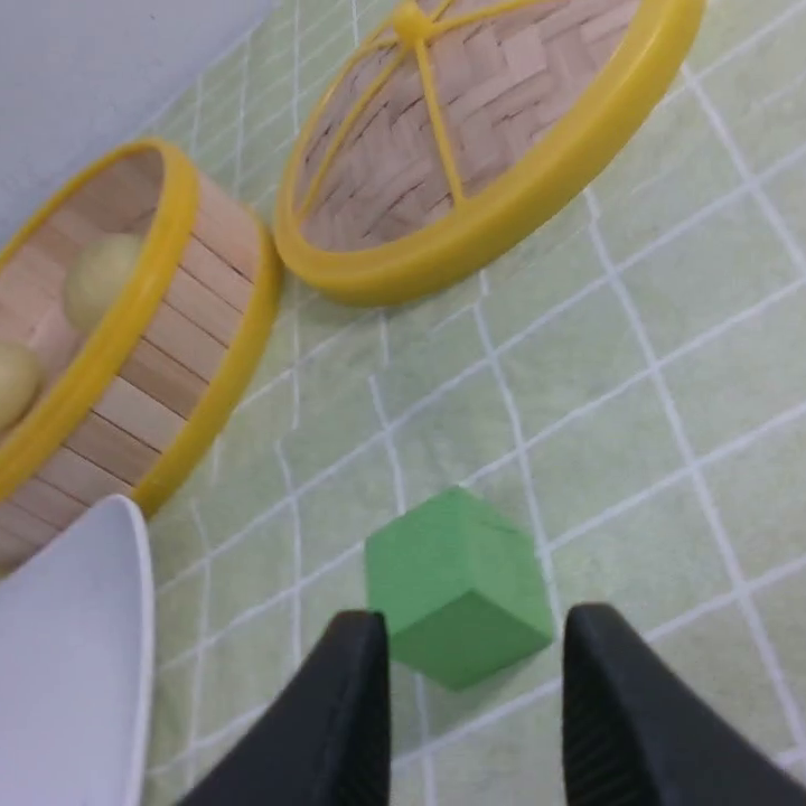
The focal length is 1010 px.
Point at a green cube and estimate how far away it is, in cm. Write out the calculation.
Pixel: (450, 561)
Edges: (416, 508), (497, 670)
Apparent size = √((497 - 416)² + (670 - 508)²) = 181 px
Real size ≈ 4.7 cm
Distance from the camera = focal length · real size / apparent size = 1010 · 4.7 / 181 = 26.2 cm
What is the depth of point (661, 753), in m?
0.08
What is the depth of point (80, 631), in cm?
41.6
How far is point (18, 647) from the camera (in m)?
0.44
